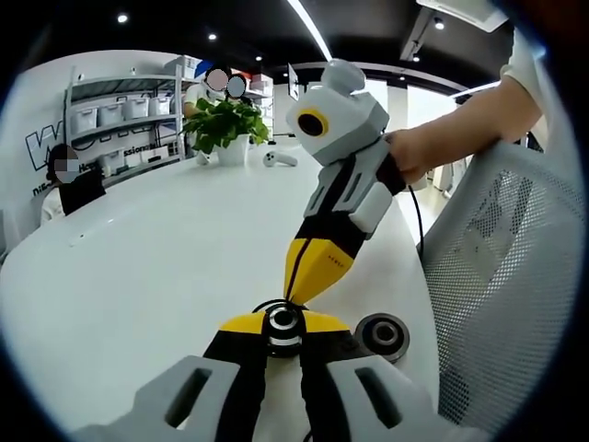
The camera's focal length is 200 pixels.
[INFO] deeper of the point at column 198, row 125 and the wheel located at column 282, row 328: point at column 198, row 125
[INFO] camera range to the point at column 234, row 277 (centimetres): 19
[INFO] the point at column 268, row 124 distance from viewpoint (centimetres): 434
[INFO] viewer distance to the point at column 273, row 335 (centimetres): 11
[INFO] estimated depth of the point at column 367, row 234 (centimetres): 14
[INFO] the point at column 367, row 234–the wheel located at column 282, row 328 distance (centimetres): 9
